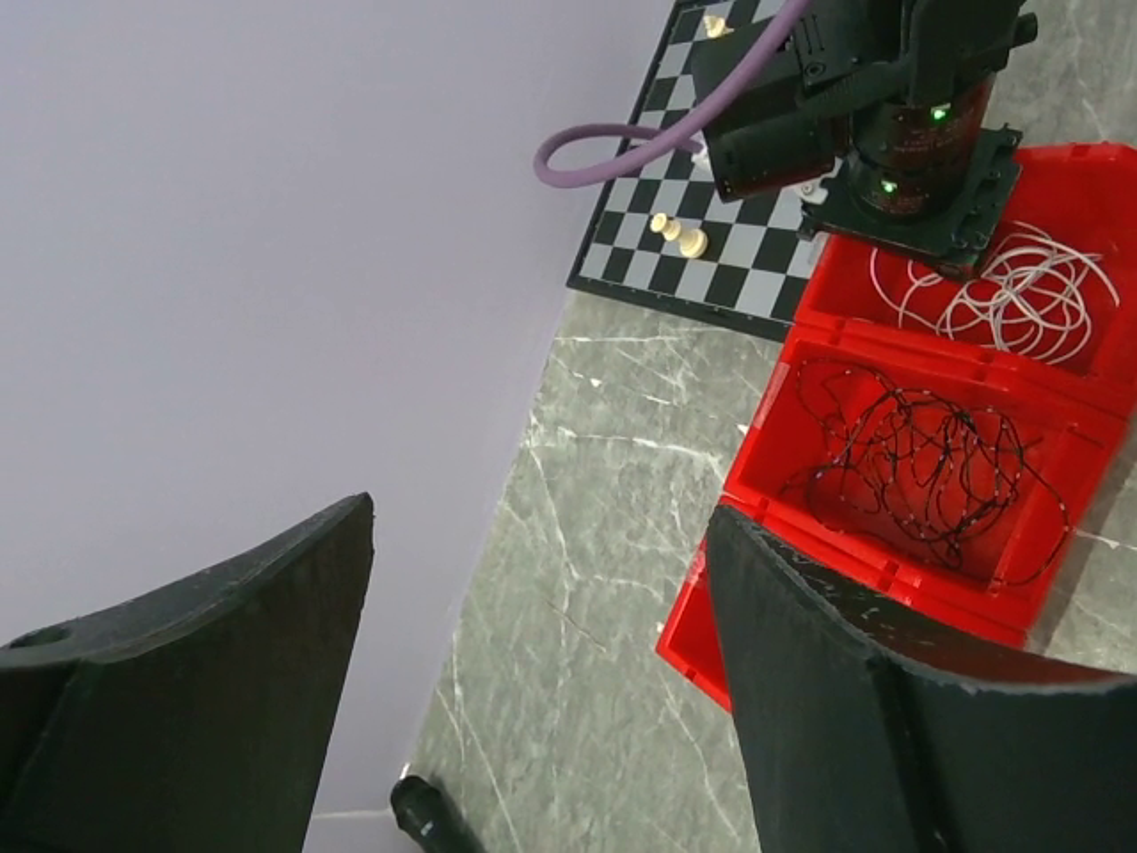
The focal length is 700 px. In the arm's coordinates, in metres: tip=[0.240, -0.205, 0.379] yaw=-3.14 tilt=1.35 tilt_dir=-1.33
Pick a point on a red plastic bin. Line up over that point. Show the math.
Red plastic bin: pixel (1075, 194)
Where the gripper would land: (1020, 626)
Gap right in the image ≈ 0.075 m
Gap up in the image ≈ 0.221 m
Image right, in the arm's axes = (cos(yaw), sin(yaw)) = (cos(-3.14), sin(-3.14)) = (-1.000, -0.002)
Image up, in the arm's axes = (-sin(yaw), cos(yaw)) = (0.002, -1.000)
Move = gap right × image right + gap up × image up = 0.075 × (-1.000, -0.002) + 0.221 × (0.002, -1.000) = (-0.075, -0.221) m
Goal = tip + move = (0.240, -0.205) + (-0.075, -0.221) = (0.165, -0.426) m
Length of the move = √((-0.075)² + (-0.221)²) = 0.233 m
Lined up before moving (within 0.02 m)? 0.233 ≥ 0.02, so no
